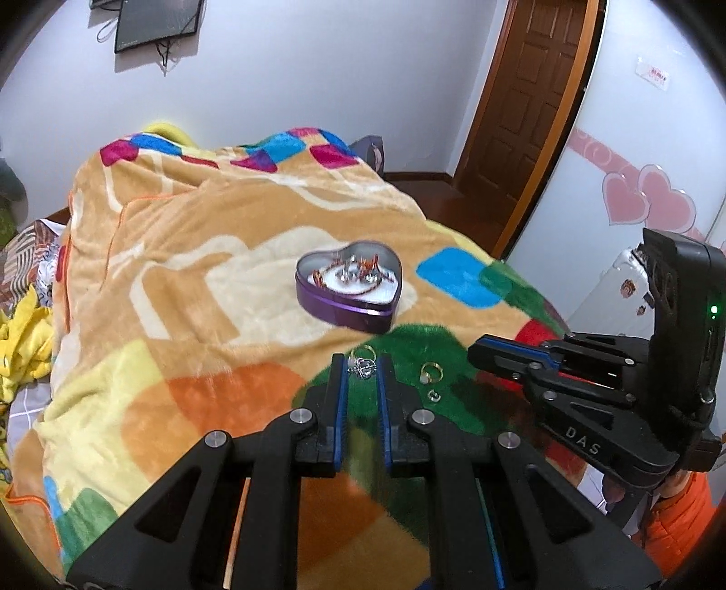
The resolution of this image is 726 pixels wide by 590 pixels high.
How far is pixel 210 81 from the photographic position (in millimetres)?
866

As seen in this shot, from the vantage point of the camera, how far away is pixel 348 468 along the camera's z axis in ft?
0.478

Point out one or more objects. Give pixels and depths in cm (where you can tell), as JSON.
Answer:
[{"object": "thin gold ring", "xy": [369, 349]}, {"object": "blanket", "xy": [195, 272], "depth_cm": 24.8}, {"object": "purple heart-shaped tin", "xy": [348, 284], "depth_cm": 25.6}, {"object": "wooden door", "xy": [531, 105], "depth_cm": 126.9}, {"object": "small silver hoop", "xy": [434, 395]}, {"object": "pale stone", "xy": [430, 371], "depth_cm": 21.4}]

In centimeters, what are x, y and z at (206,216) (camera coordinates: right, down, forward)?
(-18.9, -9.1, 28.8)

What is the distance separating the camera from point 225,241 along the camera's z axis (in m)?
0.280

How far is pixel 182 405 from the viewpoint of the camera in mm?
136

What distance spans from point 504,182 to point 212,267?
78.26 inches

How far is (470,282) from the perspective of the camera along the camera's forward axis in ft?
1.006

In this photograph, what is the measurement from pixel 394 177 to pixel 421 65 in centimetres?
86.7

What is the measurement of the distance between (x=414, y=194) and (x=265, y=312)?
1827 mm

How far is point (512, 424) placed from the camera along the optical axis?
0.602ft

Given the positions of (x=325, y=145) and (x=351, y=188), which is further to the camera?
(x=325, y=145)

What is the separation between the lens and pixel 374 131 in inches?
60.97

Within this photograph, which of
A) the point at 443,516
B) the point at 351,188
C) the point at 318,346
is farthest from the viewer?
the point at 351,188

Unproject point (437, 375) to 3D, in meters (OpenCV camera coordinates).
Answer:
(0.059, 0.066, 0.212)

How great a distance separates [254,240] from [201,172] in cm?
30.6

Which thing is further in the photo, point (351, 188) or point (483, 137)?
point (483, 137)

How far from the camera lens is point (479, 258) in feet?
1.177
